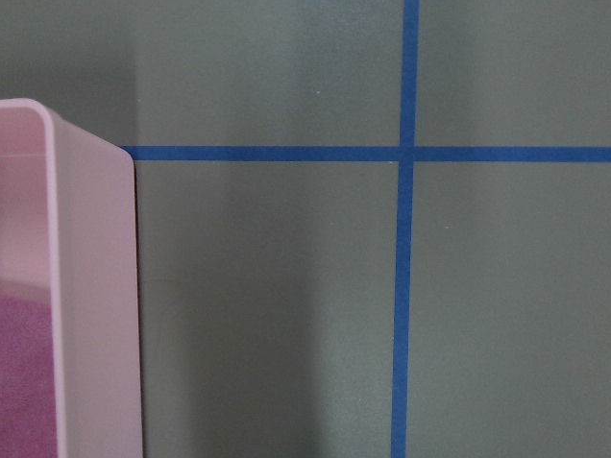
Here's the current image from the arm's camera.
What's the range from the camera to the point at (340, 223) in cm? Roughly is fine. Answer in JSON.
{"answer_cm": 30}

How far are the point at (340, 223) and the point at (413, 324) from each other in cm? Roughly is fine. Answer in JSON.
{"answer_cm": 8}

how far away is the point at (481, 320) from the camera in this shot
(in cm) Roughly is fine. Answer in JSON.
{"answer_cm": 30}

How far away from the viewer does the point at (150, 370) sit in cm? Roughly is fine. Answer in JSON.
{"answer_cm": 32}

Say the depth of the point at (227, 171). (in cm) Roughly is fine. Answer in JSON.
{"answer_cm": 31}

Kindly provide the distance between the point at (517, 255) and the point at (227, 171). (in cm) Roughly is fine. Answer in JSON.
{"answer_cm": 20}

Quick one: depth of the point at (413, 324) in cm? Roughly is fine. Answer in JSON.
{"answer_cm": 30}

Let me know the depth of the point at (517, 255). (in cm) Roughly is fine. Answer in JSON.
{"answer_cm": 30}

